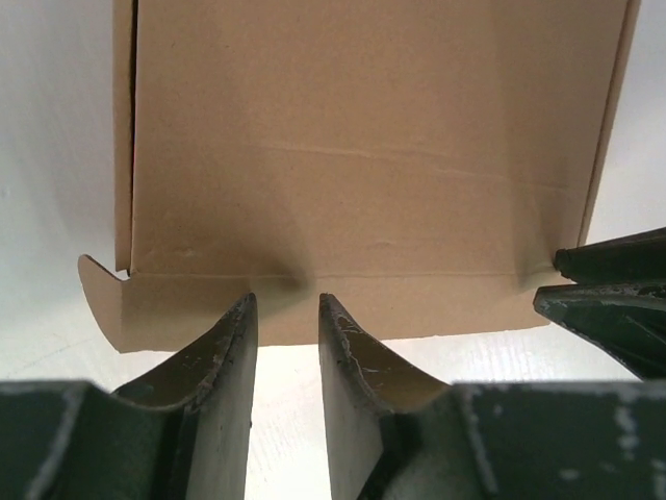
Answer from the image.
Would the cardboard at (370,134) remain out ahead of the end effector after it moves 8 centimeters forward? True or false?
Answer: false
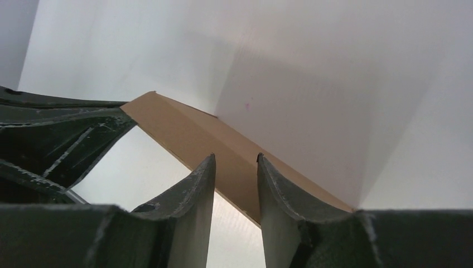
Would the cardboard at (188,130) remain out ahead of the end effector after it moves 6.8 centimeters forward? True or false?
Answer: false
